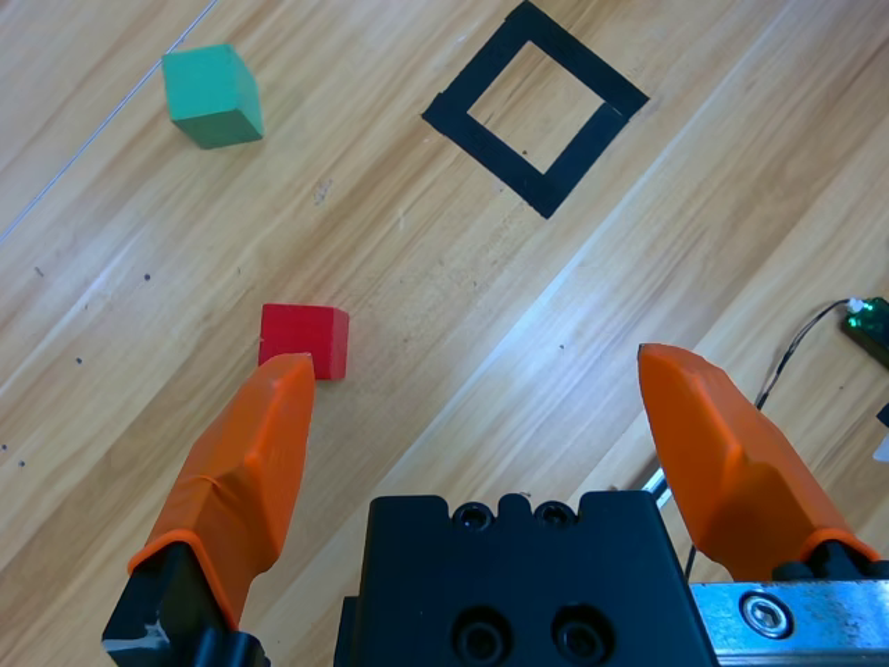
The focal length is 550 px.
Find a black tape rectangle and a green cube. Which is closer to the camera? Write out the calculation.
Black tape rectangle: pixel (545, 191), depth ≈ 33.8 cm
Green cube: pixel (214, 107), depth ≈ 30.4 cm
Depths: 30.4 < 33.8
Closer to the camera: green cube
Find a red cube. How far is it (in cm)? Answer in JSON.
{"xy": [316, 330], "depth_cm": 28.5}
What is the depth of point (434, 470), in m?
0.33
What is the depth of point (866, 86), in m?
0.34
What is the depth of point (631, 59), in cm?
34.2
